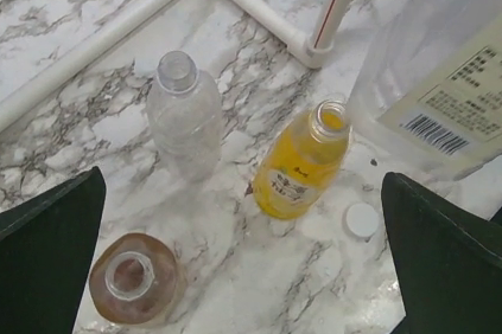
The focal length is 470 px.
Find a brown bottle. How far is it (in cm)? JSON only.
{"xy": [137, 282], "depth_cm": 31.0}
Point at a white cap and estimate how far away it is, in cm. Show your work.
Pixel: (361, 217)
Edge pixels: (348, 208), (374, 234)
Size in the image = √((374 - 348)² + (234 - 208)²) = 37 px
True size ≈ 4.0 cm
Distance from the camera = focal length · true size / size in the image = 470 · 4.0 / 37 = 50.8 cm
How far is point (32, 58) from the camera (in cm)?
54.5
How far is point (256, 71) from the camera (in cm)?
57.9
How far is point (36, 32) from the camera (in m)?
0.559
